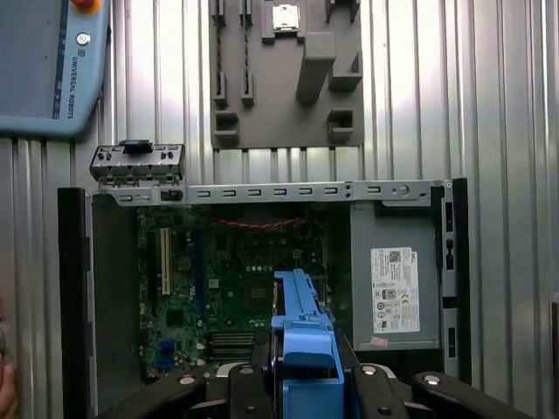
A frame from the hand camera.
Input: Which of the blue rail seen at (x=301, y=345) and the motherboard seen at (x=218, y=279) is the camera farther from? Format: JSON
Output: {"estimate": "motherboard"}
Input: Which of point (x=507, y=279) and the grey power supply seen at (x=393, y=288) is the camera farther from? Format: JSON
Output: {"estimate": "point (x=507, y=279)"}
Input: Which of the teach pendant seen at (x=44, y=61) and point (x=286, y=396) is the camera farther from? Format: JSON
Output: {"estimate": "teach pendant seen at (x=44, y=61)"}
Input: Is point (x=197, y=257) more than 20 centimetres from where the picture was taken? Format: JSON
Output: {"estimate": true}
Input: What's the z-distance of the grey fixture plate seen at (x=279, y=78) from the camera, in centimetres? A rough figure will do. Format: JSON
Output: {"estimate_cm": 47}
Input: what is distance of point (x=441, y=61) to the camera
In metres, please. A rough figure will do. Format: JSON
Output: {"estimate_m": 0.48}
